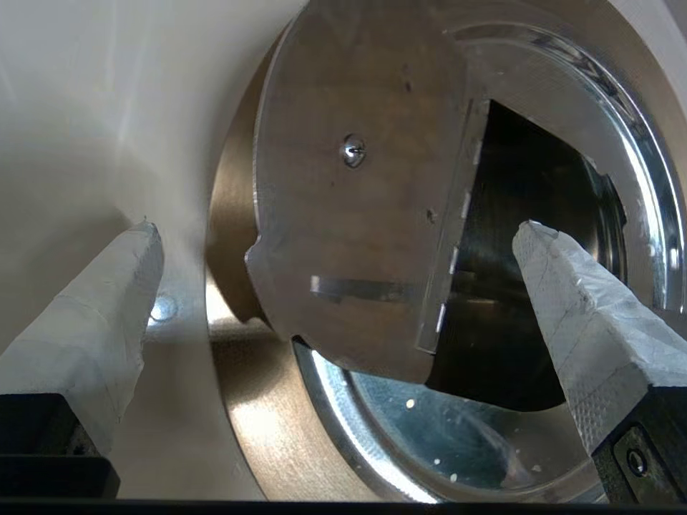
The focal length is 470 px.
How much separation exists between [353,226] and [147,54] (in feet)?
0.307

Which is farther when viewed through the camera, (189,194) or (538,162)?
(538,162)

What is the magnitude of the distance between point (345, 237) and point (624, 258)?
17.3 centimetres

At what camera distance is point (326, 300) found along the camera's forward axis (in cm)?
16.9

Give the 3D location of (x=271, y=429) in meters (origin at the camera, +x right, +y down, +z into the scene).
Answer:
(-0.025, 0.059, 0.157)

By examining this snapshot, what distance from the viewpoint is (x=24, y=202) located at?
13.5 centimetres

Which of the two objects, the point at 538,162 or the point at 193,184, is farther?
the point at 538,162

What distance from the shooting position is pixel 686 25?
30.1cm

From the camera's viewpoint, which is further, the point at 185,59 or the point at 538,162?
the point at 538,162

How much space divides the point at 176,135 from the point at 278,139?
0.035 metres

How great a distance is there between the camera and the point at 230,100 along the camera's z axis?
16.6 cm

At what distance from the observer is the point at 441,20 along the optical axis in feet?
0.658

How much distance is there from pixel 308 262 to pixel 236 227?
28 millimetres

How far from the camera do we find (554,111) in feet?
0.789

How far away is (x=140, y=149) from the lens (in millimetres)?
150

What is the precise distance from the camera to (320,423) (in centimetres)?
16.5

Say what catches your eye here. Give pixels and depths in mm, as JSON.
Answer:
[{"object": "bronze flange", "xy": [270, 429], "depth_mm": 157}]

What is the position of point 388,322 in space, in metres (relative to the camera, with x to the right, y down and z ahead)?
(0.017, 0.025, 0.181)
